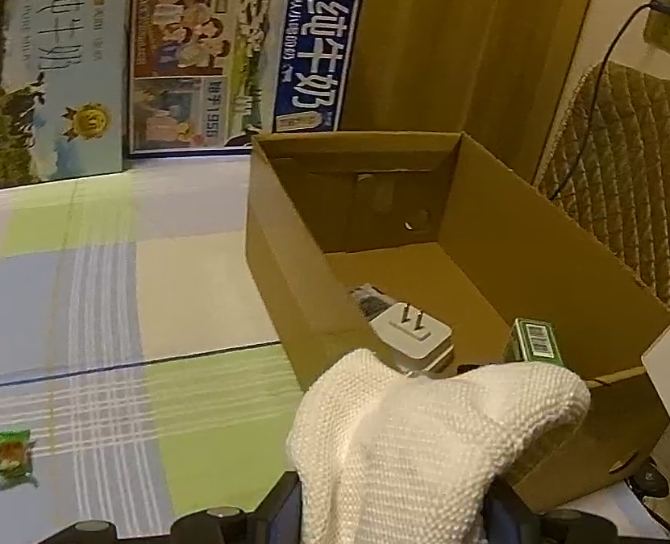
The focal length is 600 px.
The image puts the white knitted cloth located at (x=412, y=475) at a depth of 13 cm.
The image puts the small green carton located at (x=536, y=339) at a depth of 43 cm.
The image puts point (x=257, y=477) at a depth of 38 cm.
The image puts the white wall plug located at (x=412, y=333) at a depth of 47 cm.
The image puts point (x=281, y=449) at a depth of 40 cm.
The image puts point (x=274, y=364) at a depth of 47 cm.
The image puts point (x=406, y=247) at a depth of 63 cm.
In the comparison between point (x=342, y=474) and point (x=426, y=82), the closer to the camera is point (x=342, y=474).
